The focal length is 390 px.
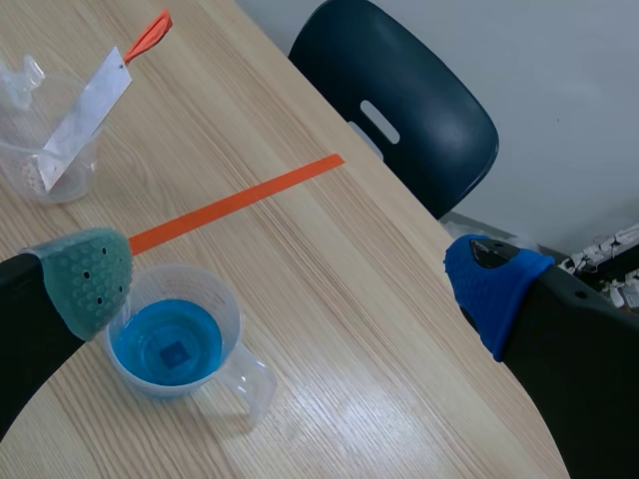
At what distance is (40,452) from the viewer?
279mm

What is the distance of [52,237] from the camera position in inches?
14.11

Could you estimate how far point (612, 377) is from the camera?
6.5 cm

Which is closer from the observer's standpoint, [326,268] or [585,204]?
[326,268]

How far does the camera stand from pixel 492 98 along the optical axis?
3.944 feet

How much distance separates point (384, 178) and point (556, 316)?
515mm

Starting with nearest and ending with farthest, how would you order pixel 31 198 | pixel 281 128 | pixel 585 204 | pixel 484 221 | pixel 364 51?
pixel 31 198, pixel 281 128, pixel 364 51, pixel 585 204, pixel 484 221

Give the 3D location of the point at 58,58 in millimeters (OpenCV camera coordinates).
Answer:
(-324, -218, 467)

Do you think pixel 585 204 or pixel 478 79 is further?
pixel 585 204

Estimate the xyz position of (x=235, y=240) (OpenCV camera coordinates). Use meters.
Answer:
(-0.099, 0.004, 0.430)

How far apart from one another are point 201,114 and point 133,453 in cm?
39.0

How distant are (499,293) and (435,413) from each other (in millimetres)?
373

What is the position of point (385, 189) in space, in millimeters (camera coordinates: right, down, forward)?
(88, -71, 568)

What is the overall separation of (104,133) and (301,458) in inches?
15.72

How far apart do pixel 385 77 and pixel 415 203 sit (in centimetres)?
27.8

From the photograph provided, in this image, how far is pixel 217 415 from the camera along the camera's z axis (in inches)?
13.15

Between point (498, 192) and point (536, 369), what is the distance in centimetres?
158.9

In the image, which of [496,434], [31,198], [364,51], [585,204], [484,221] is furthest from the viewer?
[484,221]

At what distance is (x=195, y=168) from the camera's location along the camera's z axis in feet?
1.51

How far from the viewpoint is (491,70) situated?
1.13m

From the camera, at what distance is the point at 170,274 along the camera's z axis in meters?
0.30

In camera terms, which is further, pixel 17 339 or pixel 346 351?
pixel 346 351

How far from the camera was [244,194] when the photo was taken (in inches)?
18.40
